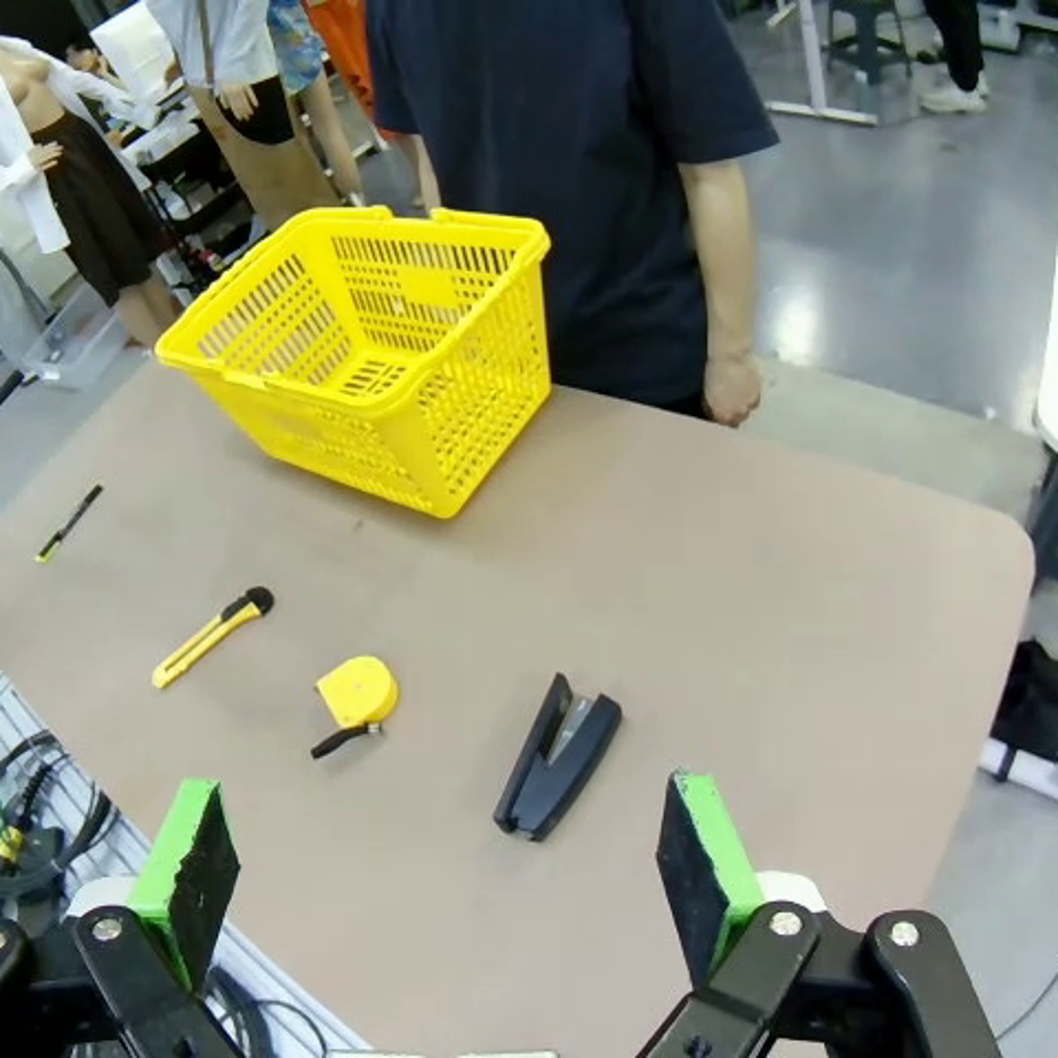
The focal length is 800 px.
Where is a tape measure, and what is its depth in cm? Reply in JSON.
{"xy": [355, 693], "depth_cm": 63.8}
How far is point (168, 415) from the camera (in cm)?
105.5
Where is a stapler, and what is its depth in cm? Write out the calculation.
Position in the image: (558, 757)
Edge pixels: (524, 748), (587, 779)
Span in the image = sqrt((587 - 524)^2 + (779 - 748)^2) = 70 px
True span: about 5.0 cm
Distance from the camera = focal length * true span / span in the image = 800 * 5.0 / 70 = 57.1 cm
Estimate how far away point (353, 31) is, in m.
2.55
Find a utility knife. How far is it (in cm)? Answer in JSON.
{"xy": [212, 638], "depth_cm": 74.9}
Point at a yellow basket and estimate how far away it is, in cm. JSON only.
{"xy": [371, 331], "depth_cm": 93.1}
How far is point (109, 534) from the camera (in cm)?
93.1
